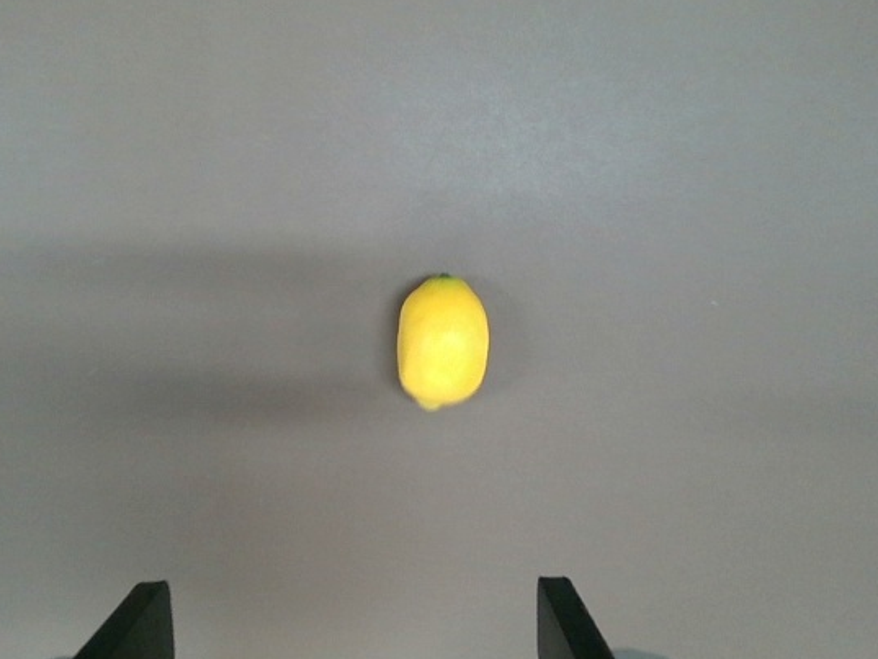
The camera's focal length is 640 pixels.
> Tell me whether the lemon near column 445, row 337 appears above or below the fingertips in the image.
above
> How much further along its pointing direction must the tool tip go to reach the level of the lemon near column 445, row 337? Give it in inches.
about 10 in
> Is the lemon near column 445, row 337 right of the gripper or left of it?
right
